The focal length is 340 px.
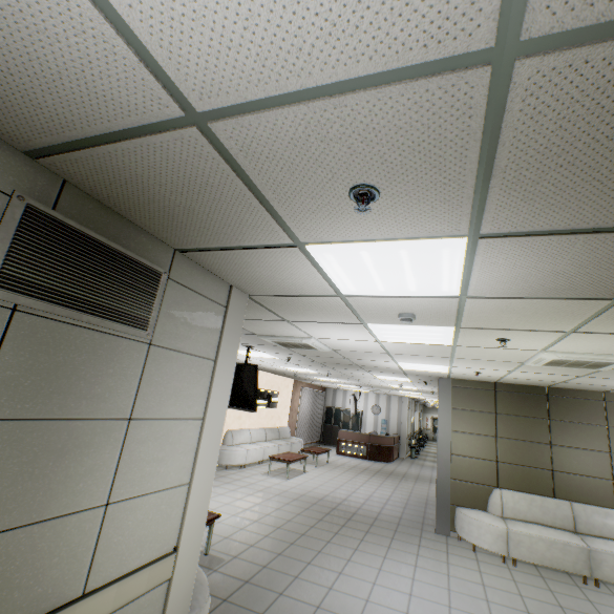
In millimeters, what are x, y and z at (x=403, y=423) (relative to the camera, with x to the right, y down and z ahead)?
(5526, 6604, 18956)

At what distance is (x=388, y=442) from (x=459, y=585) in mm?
11692

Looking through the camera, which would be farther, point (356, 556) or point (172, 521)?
point (356, 556)

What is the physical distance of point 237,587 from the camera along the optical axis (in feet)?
14.2

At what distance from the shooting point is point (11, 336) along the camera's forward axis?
160cm

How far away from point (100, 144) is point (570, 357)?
495cm

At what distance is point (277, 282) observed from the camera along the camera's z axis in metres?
2.89

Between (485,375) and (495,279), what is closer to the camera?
(495,279)

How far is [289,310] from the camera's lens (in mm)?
3736

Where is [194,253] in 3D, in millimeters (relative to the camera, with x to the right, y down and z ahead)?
(-822, -396, 2503)

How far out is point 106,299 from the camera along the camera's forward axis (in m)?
2.00

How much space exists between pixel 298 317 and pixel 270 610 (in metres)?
3.40

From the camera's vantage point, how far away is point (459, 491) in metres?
7.21

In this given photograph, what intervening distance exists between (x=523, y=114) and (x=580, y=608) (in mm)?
6982

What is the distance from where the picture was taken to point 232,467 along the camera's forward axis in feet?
36.3

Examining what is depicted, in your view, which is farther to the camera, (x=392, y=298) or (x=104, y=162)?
(x=392, y=298)

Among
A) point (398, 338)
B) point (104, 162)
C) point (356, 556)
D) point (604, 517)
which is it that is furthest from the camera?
point (604, 517)

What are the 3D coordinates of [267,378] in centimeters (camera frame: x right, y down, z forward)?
(-163, 298, 1416)

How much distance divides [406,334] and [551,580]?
527 centimetres

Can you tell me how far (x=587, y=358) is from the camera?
389 centimetres

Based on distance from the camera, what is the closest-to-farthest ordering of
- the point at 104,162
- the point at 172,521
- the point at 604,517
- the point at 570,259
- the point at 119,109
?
the point at 119,109 < the point at 104,162 < the point at 570,259 < the point at 172,521 < the point at 604,517

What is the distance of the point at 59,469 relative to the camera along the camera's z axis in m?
1.81

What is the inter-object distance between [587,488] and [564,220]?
25.2ft
